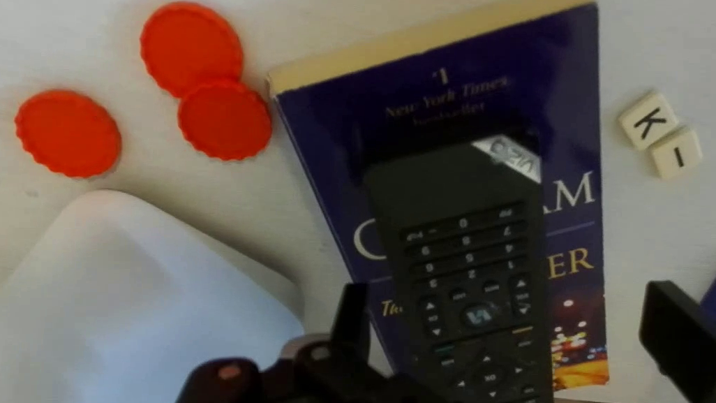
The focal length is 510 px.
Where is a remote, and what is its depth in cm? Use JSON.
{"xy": [454, 200], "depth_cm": 16.1}
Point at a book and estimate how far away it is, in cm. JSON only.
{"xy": [495, 64], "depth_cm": 16.3}
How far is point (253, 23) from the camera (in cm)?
17.5
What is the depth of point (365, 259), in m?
0.204
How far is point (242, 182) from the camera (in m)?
0.208
